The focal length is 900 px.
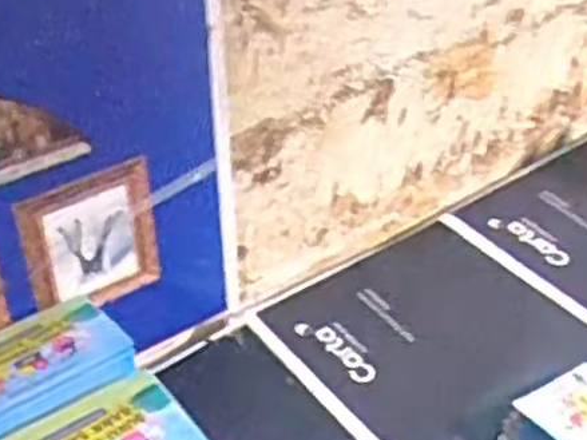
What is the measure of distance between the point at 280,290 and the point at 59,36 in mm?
414

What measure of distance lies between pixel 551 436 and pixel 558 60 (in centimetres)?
52.2

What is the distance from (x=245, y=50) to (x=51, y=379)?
331mm

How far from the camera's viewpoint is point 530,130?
1.180 metres

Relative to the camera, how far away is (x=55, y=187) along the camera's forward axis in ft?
2.481

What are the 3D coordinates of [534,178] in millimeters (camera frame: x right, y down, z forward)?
(308, -53, 1177)

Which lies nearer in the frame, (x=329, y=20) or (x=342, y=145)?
(x=329, y=20)

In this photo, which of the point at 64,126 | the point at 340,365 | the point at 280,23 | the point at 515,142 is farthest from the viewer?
the point at 515,142

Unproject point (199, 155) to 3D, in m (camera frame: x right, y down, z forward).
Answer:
(-0.087, -0.060, 0.840)

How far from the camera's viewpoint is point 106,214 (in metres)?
0.805

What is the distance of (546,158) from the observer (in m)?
1.222

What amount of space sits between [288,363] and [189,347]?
0.104 meters

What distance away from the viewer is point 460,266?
1035 millimetres

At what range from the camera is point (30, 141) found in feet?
2.369

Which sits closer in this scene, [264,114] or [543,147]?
[264,114]

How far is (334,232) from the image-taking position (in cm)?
101.5

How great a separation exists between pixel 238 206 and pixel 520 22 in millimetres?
414

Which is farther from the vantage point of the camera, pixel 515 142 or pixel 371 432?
pixel 515 142

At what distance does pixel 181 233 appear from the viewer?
0.881 m

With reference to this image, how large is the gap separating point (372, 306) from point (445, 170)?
0.732ft

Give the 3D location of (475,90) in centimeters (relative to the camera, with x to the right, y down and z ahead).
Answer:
(21.1, -15.1, 106.1)

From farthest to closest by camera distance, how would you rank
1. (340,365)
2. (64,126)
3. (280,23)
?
(340,365), (280,23), (64,126)

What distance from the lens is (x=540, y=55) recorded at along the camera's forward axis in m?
1.120
